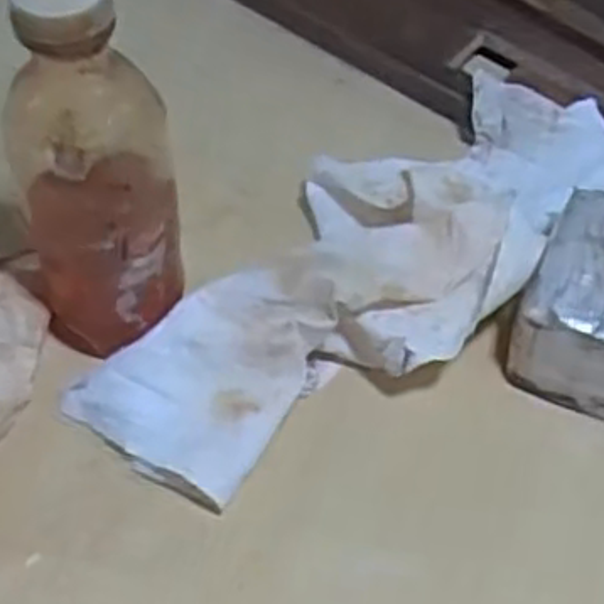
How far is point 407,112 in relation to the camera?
0.696m

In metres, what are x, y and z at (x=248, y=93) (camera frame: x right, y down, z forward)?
(-0.033, -0.129, 0.693)

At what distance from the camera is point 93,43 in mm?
448

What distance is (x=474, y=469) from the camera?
1.785ft

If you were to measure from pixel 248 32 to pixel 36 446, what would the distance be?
0.327 metres

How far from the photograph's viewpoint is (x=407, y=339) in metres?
0.544

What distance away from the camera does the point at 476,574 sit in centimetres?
50.6

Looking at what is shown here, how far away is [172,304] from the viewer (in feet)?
1.841

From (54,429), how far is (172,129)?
0.210 m

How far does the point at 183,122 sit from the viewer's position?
671 mm

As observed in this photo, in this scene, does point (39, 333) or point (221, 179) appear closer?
point (39, 333)

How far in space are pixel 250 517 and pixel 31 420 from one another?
0.123 metres

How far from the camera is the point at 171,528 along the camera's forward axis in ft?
1.700

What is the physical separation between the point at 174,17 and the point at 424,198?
247 mm

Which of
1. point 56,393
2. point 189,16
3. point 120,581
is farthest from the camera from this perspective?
point 189,16

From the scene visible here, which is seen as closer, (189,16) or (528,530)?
(528,530)

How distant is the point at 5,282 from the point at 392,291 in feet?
0.650

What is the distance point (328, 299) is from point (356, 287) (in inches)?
0.60

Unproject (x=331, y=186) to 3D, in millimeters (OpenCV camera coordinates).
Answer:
(17, -64, 616)

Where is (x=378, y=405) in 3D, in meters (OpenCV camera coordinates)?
(0.040, 0.054, 0.563)

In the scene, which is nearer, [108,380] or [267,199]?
[108,380]

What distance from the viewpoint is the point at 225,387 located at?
53.8 cm

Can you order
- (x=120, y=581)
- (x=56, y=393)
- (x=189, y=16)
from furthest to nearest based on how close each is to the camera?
1. (x=189, y=16)
2. (x=56, y=393)
3. (x=120, y=581)
